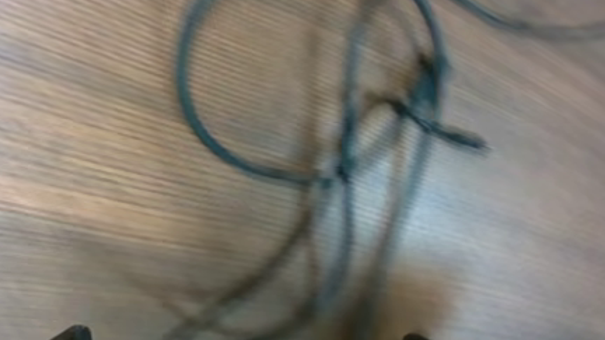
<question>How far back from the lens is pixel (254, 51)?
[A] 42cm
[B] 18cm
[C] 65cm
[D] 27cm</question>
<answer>[B]</answer>
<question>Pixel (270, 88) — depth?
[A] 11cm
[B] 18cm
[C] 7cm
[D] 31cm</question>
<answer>[B]</answer>
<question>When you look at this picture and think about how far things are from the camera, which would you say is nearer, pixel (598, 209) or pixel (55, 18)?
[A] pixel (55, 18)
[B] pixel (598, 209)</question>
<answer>[A]</answer>
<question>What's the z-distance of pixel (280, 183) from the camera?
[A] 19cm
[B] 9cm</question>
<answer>[A]</answer>
